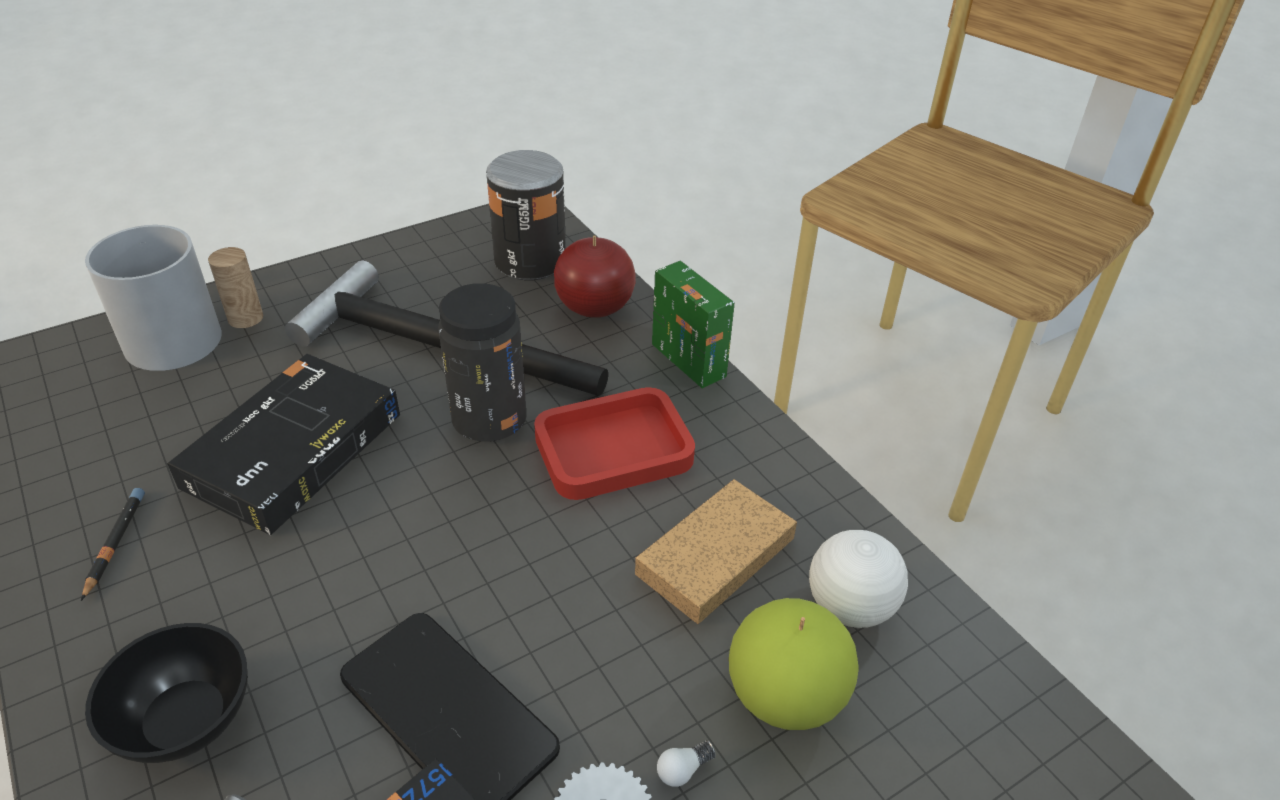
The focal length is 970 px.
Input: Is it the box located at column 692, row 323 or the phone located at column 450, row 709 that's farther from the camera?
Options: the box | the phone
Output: the box
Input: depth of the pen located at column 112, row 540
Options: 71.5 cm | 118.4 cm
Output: 71.5 cm
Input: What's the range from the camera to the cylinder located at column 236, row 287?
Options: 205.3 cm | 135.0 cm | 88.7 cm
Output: 88.7 cm
